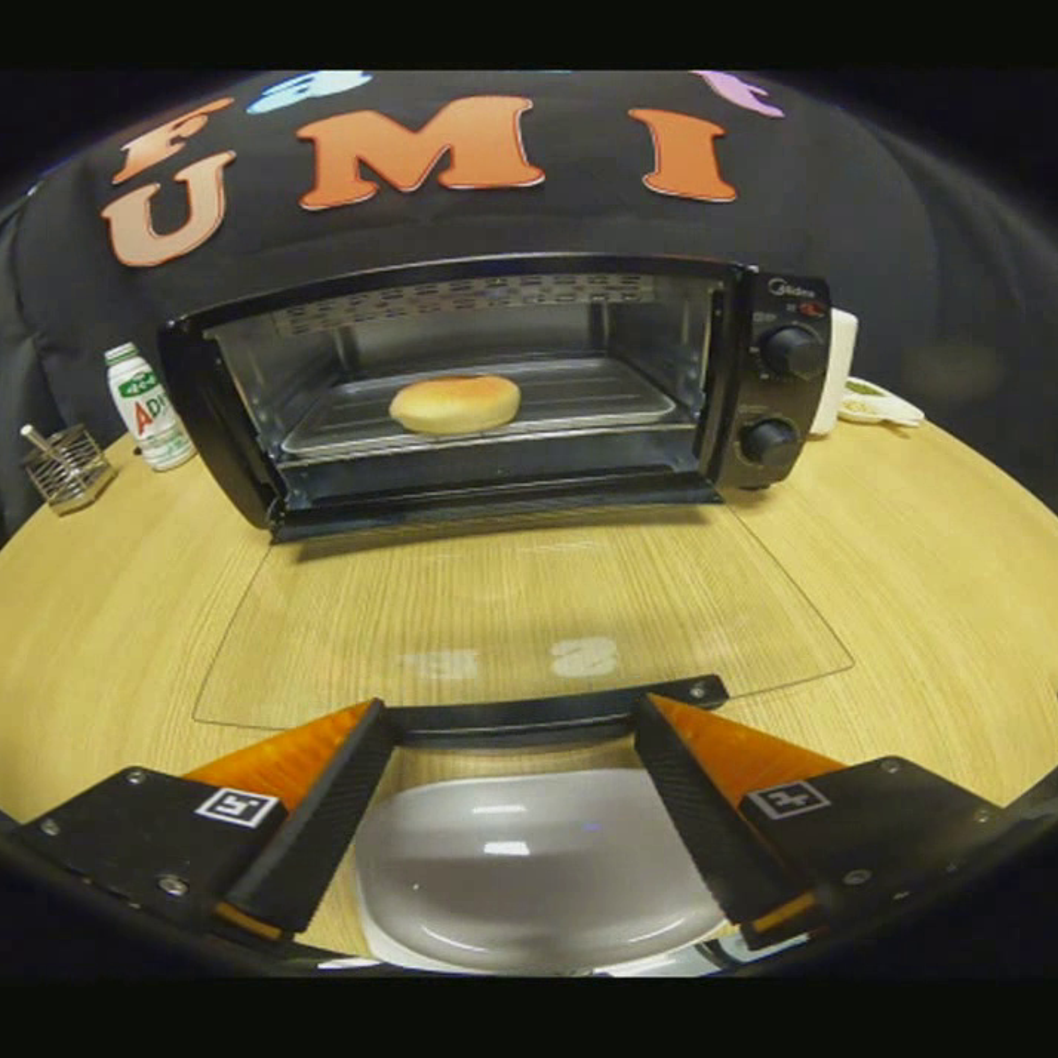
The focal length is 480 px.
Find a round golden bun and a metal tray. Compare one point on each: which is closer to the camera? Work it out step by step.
Round golden bun: at (454, 405), depth ≈ 23.8 cm
Metal tray: at (587, 399), depth ≈ 31.1 cm
Compare the depths: 23.8 < 31.1
Answer: round golden bun
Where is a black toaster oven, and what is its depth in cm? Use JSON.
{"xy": [787, 310], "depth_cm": 20.4}
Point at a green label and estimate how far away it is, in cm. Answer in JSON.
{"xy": [141, 387], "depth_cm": 41.4}
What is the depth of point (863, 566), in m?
0.252
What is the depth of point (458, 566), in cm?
28.6
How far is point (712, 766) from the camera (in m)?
0.097
